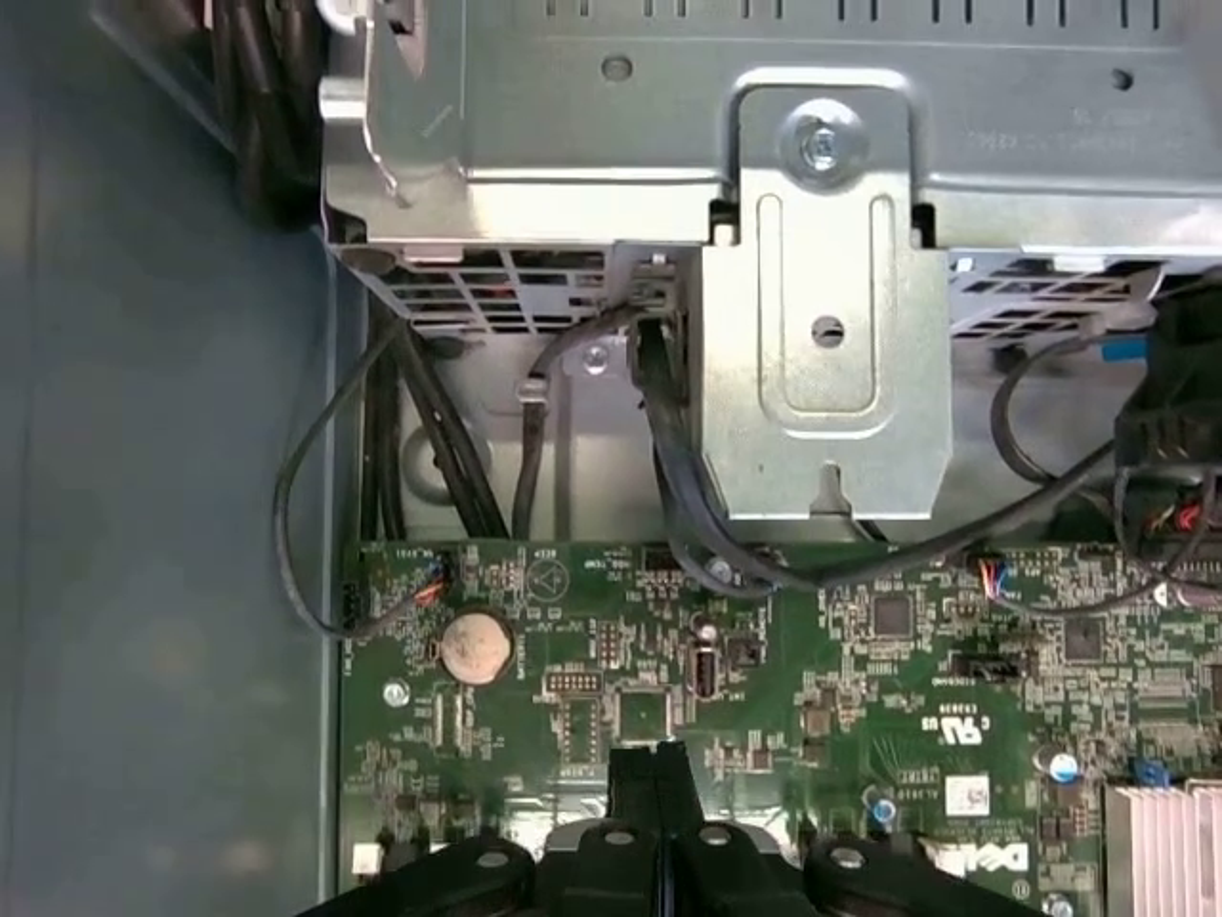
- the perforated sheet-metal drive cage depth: 144 millimetres
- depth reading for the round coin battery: 216 millimetres
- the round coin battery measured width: 21 millimetres
